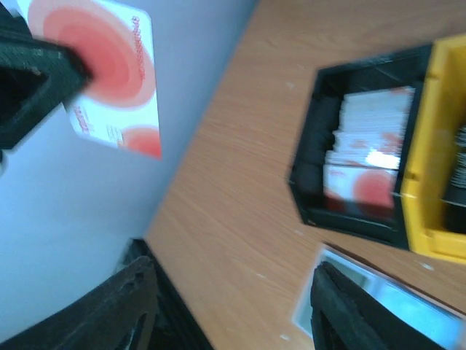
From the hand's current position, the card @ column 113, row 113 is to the left.
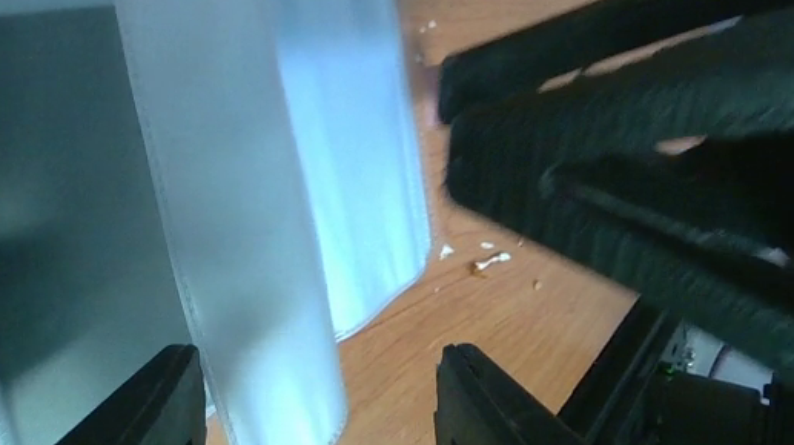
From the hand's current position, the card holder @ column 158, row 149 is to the left.
